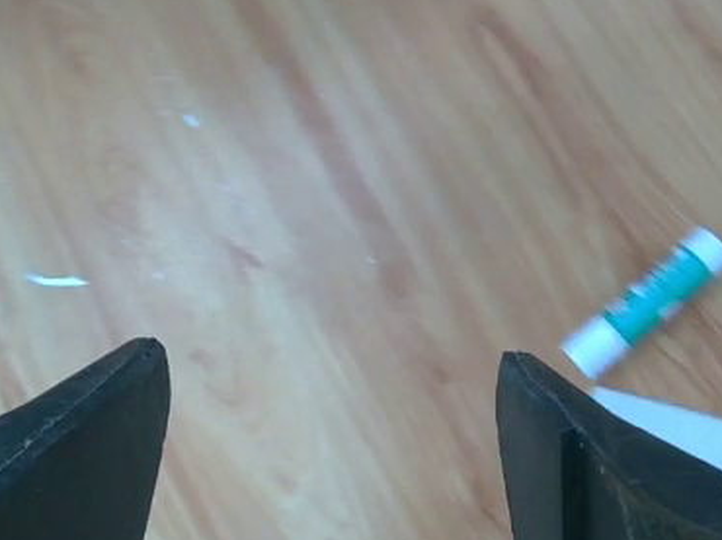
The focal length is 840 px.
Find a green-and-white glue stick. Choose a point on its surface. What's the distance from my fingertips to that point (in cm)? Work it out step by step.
Where the fingertips would meet: at (328, 367), depth: about 14.9 cm
Green-and-white glue stick: at (701, 256), depth: about 36.0 cm
Forward = object depth - fingertip depth = 36.0 - 14.9 = 21.1 cm
Right of the fingertips: about 15.2 cm
Down from the fingertips: about -2.2 cm
Straight-line distance = sqrt(forward^2 + right^2 + down^2) = sqrt(21.1^2 + 15.2^2 + (-2.2)^2) = 26.1 cm
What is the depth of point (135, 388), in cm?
13.0
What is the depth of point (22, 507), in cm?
8.8
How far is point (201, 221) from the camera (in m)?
0.415
